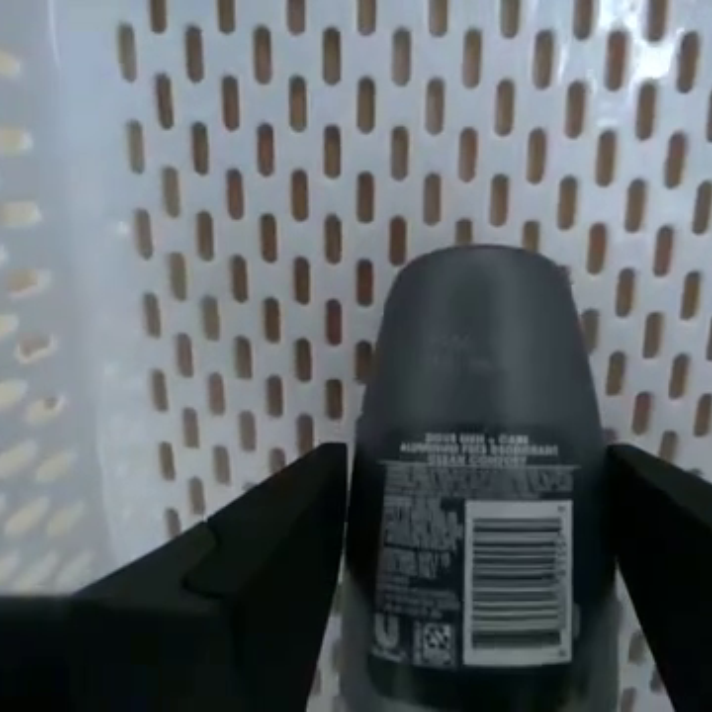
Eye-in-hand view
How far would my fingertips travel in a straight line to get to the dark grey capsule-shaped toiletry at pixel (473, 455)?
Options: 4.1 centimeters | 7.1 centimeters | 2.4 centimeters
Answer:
2.4 centimeters
